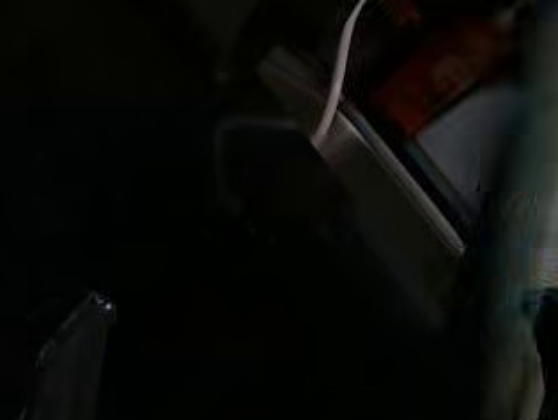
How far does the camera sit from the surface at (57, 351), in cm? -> 8.4 cm
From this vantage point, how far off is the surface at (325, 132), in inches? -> 25.1 in
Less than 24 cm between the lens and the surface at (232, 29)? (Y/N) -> N
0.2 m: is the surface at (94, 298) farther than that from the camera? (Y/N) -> N
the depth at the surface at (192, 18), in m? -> 0.393 m
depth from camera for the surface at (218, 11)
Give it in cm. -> 39.1 cm
